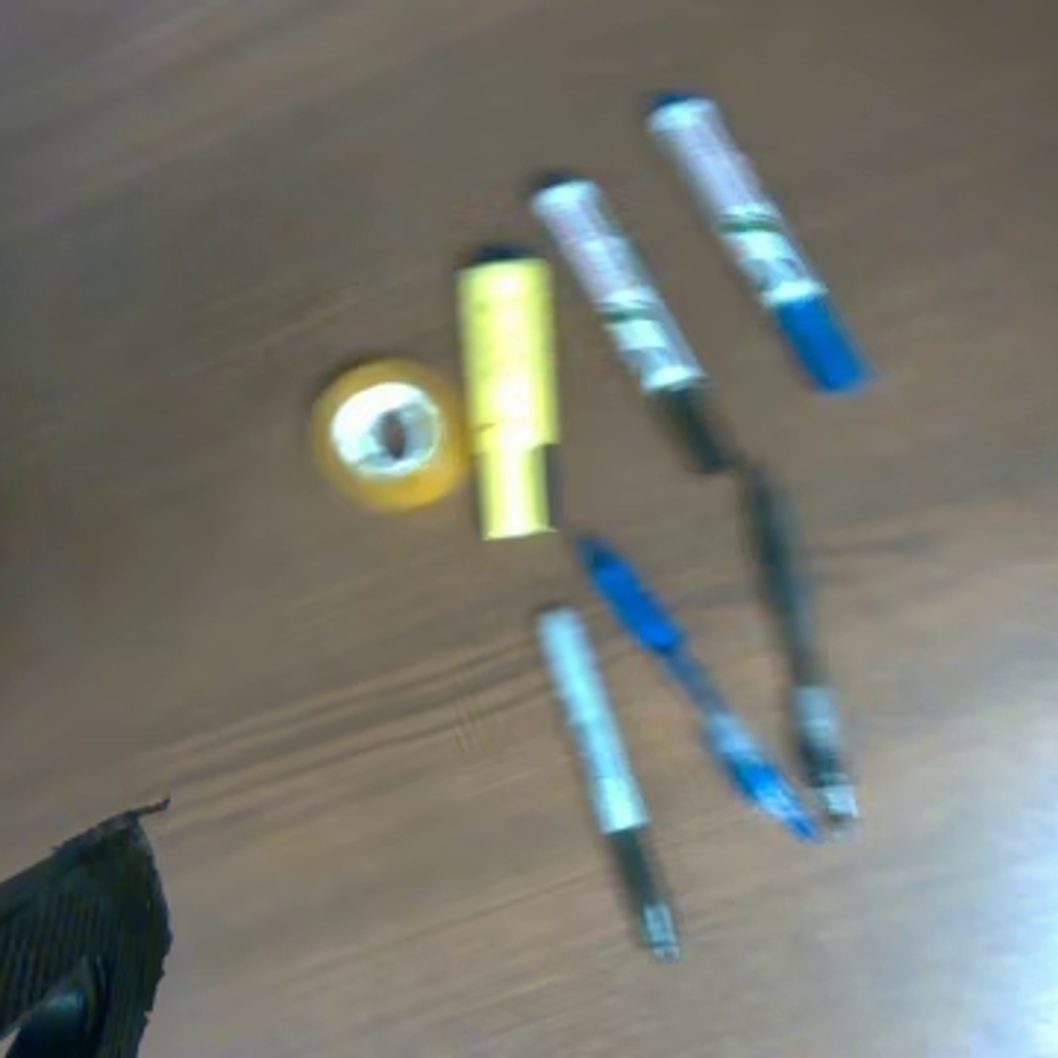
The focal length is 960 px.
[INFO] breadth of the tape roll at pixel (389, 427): 5.9 centimetres
